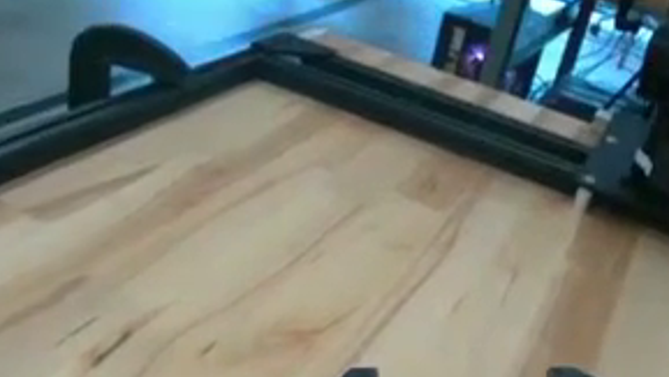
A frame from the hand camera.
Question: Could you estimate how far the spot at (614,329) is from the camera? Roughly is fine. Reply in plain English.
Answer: It's roughly 0.44 meters from the lens.

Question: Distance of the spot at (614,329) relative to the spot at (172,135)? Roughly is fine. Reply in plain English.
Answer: Around 0.34 meters.

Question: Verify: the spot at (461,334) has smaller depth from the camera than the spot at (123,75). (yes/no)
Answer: yes

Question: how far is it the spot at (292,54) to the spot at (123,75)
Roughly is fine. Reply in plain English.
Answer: Estimated: 0.16 meters.

